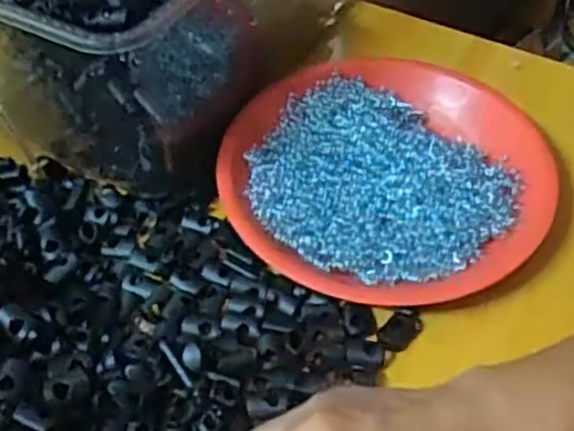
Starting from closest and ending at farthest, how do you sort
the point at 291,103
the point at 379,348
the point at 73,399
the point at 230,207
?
the point at 73,399 → the point at 379,348 → the point at 230,207 → the point at 291,103

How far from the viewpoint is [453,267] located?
1.286ft

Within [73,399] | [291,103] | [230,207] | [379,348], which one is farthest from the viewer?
[291,103]

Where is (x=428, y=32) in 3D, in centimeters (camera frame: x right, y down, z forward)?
(11.1, -14.3, 56.8)

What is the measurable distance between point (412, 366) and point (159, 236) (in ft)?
0.536

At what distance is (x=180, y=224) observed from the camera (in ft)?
1.414

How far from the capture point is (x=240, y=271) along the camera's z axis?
406mm

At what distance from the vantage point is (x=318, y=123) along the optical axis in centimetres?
44.7

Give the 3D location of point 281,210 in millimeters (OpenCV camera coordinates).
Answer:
(-3, -3, 411)

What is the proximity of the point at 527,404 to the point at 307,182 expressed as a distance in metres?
0.194

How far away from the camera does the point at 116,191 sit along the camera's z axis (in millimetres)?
438

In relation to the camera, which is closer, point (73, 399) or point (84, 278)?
point (73, 399)

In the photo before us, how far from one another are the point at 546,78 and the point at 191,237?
0.286 metres

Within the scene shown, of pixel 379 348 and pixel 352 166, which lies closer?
pixel 379 348

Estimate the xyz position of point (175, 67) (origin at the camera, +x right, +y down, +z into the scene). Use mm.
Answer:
(-64, -86, 424)

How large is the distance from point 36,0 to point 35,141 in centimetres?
9.2

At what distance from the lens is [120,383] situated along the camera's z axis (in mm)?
347

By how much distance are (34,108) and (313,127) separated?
17.0cm

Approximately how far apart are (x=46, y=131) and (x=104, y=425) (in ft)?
0.644

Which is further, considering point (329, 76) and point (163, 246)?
point (329, 76)

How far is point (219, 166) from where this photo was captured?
1.440 ft

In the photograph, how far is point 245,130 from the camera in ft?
1.528

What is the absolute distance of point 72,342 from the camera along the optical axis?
0.360m
